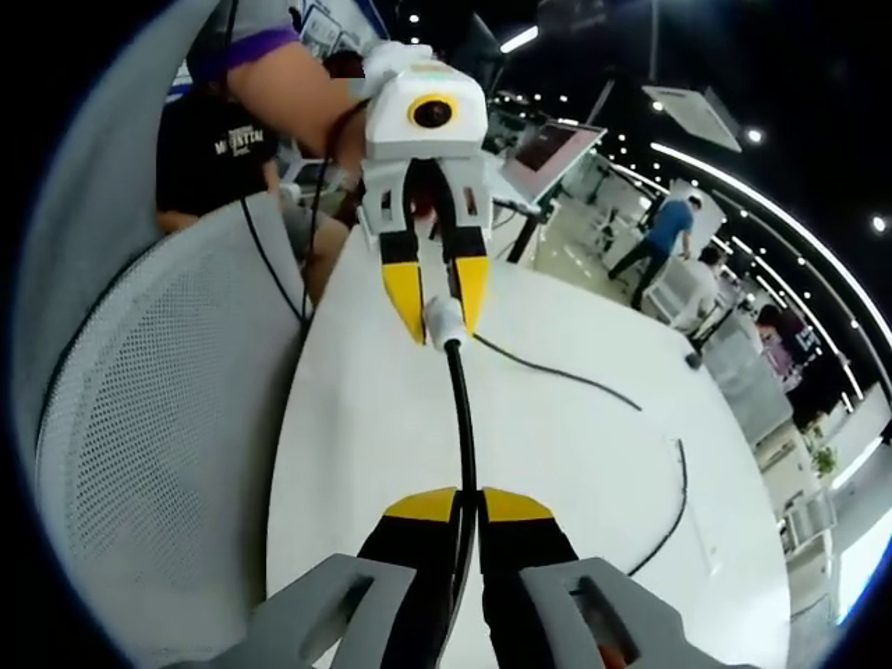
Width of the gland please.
Looks like 0.8 inches.
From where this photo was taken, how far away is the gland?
Roughly 6.1 inches.
